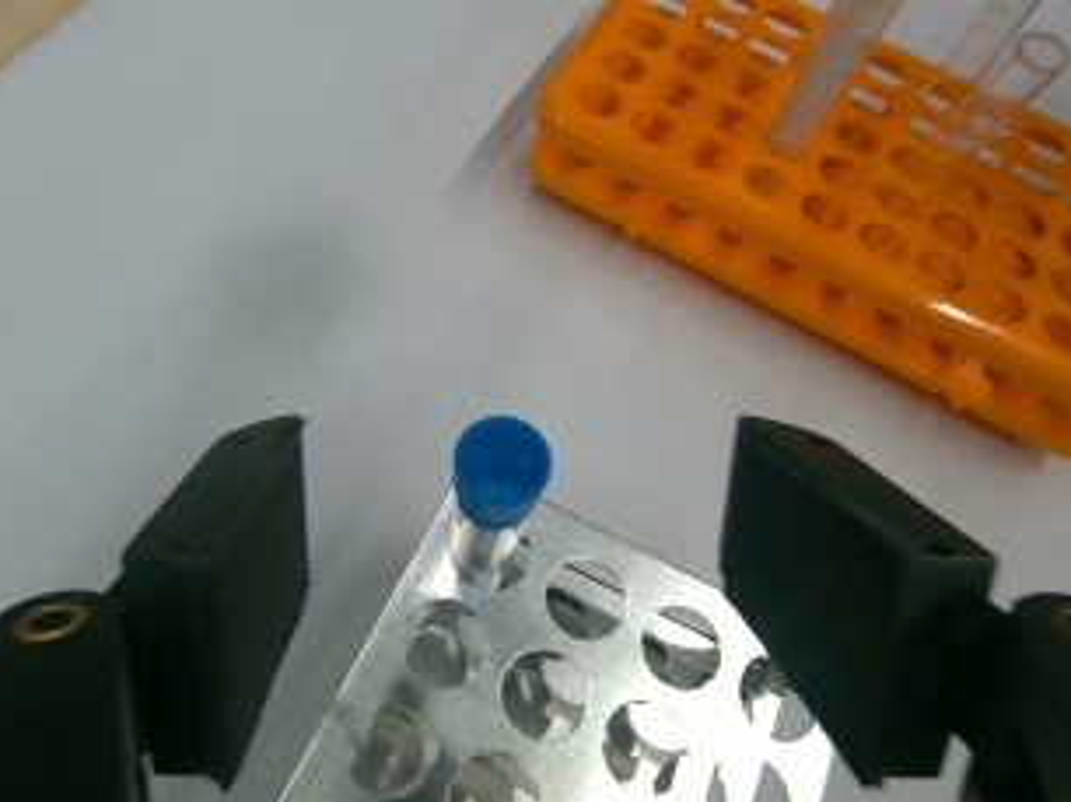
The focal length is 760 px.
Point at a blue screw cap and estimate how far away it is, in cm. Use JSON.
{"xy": [502, 453], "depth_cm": 12.7}
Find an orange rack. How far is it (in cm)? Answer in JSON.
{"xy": [904, 264], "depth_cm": 26.0}
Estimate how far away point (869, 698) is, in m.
0.074
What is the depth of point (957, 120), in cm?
23.4
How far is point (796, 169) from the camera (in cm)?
27.4
